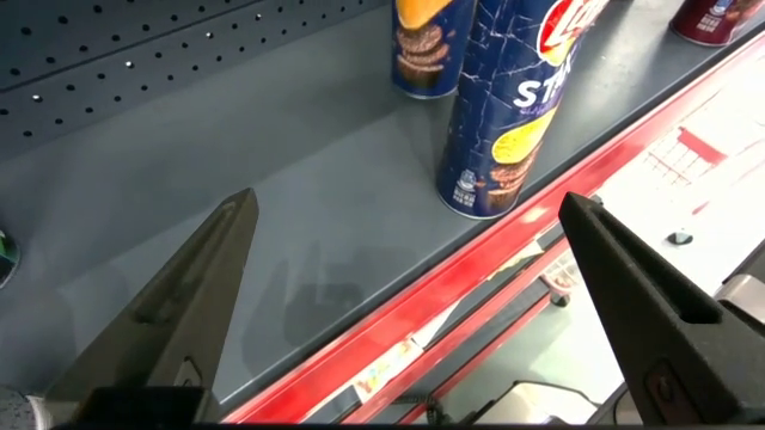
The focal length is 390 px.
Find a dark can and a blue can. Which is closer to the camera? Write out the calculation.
Dark can: at (432, 22), depth ≈ 30.3 cm
Blue can: at (527, 31), depth ≈ 18.1 cm
Comparison: 18.1 < 30.3
Answer: blue can
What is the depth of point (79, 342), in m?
0.245
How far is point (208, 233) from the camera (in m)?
0.098
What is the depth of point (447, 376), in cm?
102.7
